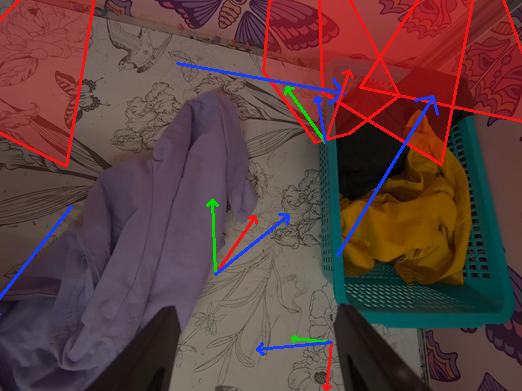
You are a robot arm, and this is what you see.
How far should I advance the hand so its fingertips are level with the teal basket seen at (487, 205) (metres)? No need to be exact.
Around 0.24 meters to go.
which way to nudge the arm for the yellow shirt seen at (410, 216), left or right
Easy: right.
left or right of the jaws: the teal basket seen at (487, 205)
I'd say right.
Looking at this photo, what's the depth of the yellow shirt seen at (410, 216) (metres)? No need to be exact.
It's about 0.31 meters away.
